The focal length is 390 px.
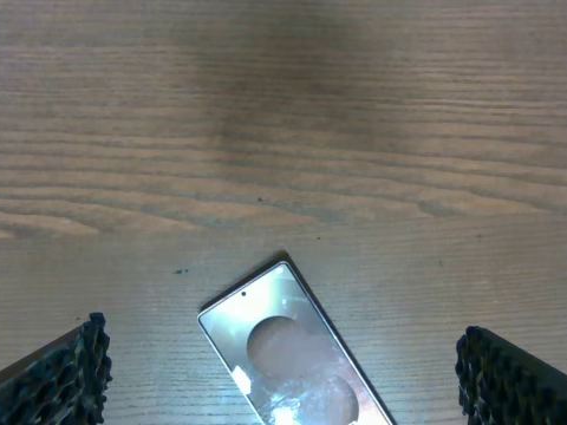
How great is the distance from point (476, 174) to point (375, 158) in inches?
3.24

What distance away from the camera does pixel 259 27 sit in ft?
0.97

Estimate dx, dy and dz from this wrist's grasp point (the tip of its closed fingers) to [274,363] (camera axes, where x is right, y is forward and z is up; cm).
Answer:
(-0.8, 18.4, -7.6)

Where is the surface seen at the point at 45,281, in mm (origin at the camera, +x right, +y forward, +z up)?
(-171, 279, -50)

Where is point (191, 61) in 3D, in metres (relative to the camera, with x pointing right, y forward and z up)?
(-0.069, 0.293, 0.114)

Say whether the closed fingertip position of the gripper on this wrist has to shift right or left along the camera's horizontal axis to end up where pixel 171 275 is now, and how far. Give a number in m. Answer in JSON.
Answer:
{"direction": "left", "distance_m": 0.083}

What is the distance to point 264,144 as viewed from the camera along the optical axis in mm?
291

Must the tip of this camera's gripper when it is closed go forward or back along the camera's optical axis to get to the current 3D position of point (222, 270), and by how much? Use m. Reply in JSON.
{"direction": "forward", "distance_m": 0.189}

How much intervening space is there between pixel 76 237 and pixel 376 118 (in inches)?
9.49

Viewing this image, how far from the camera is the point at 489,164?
29.8 centimetres

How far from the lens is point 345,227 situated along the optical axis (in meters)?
0.29

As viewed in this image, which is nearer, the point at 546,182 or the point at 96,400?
the point at 96,400

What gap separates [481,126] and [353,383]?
0.22 metres

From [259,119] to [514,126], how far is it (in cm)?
20.4

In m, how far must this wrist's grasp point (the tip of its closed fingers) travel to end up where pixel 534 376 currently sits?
0.05

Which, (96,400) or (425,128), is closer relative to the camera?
(96,400)

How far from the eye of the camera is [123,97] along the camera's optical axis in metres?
0.29

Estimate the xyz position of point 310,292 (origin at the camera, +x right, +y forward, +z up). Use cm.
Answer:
(2.0, 28.6, -5.9)

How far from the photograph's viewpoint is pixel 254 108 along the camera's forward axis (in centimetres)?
29.3

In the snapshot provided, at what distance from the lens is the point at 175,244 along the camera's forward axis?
28.4cm

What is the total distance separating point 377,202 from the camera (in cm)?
29.2

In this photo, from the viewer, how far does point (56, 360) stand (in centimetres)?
7.6

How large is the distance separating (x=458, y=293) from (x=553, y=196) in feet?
0.36

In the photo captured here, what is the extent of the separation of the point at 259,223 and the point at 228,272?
0.04 metres
